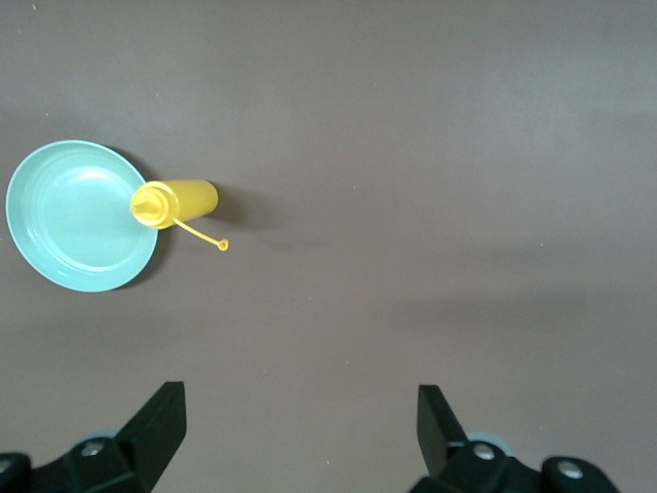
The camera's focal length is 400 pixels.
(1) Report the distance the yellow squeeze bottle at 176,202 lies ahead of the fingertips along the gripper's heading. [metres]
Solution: Approximately 0.246 meters.
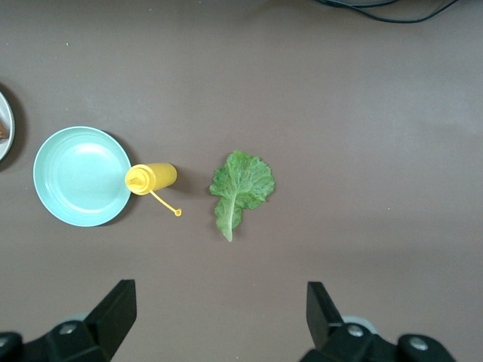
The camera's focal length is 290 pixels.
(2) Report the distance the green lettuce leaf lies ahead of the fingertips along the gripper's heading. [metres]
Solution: Approximately 0.411 meters.
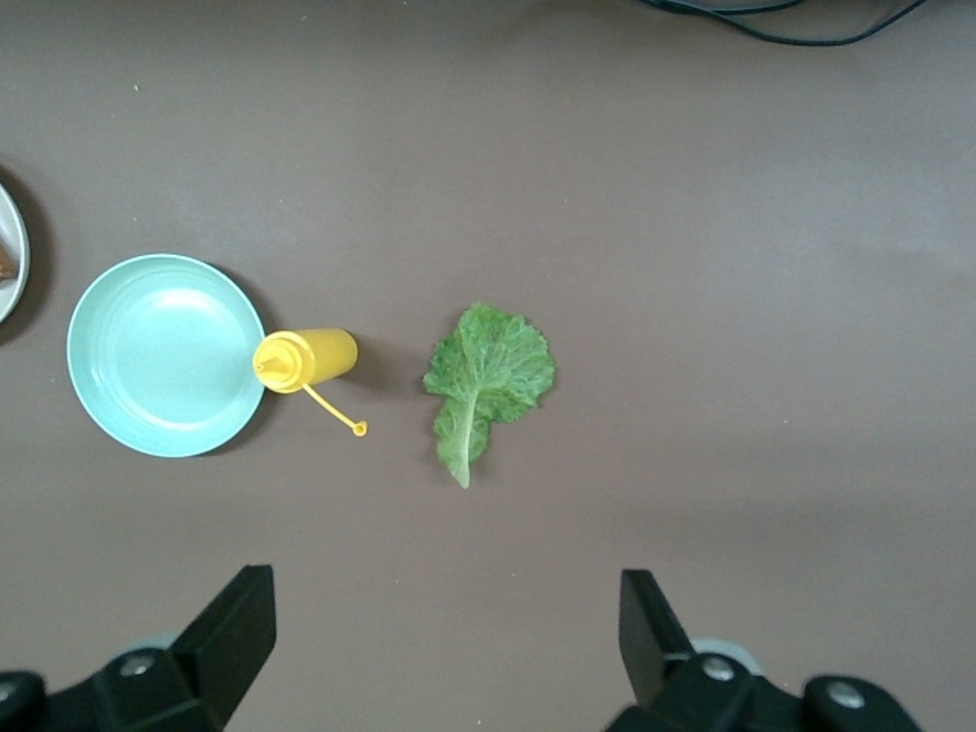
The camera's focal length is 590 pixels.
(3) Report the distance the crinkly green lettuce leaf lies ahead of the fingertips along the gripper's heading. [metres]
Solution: Approximately 0.409 meters.
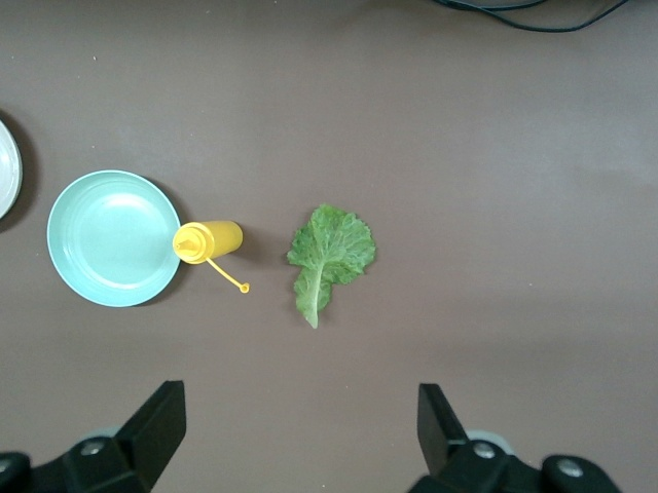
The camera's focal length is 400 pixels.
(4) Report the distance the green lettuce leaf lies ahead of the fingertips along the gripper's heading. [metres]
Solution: Approximately 0.411 meters.
